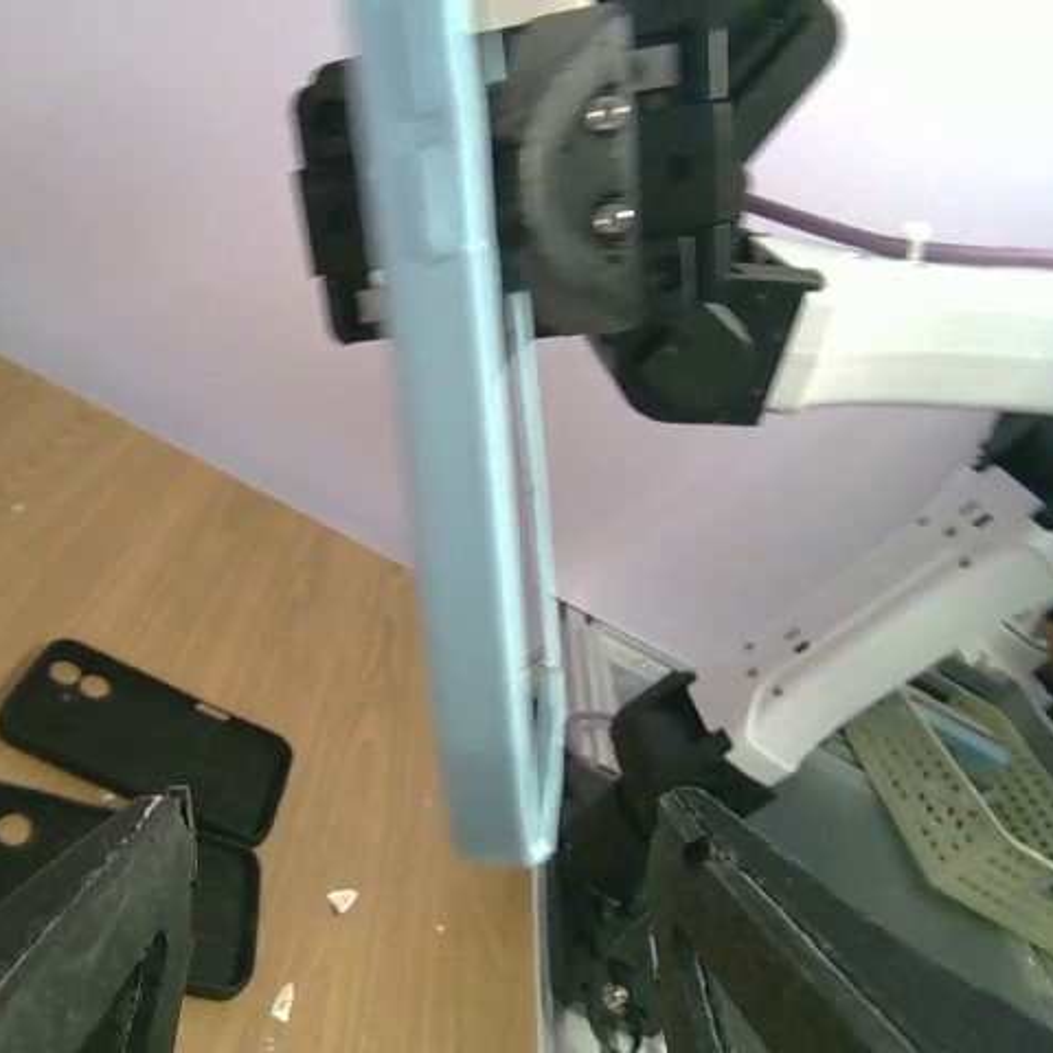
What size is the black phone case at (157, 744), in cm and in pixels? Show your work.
True span ≈ 15.0 cm
Edges: (21, 682), (277, 800)
Apparent span = √((277 - 21)² + (800 - 682)²) = 282 px
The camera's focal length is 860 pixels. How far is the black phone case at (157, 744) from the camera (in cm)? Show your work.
Depth = focal length × true span / apparent span = 860 × 15.0 / 282 = 45.7 cm
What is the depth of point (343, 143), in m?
0.204
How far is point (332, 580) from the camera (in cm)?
67.2
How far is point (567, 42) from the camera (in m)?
0.168
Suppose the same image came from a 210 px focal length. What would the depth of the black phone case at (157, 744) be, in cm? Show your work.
Depth = focal length × true span / apparent span = 210 × 15.0 / 282 = 11.2 cm
